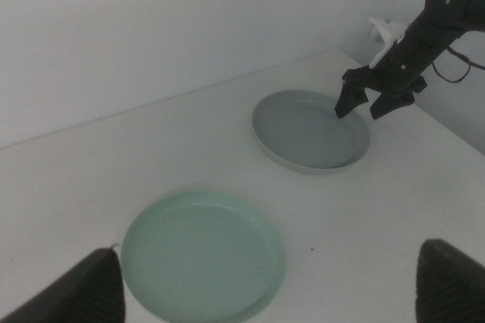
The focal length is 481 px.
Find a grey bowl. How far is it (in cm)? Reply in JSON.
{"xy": [309, 132], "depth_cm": 73.6}
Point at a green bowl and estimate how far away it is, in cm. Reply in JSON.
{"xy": [203, 257], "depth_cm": 56.3}
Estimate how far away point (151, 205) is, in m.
0.587
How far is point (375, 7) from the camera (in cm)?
93.4
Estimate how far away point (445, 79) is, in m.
0.915
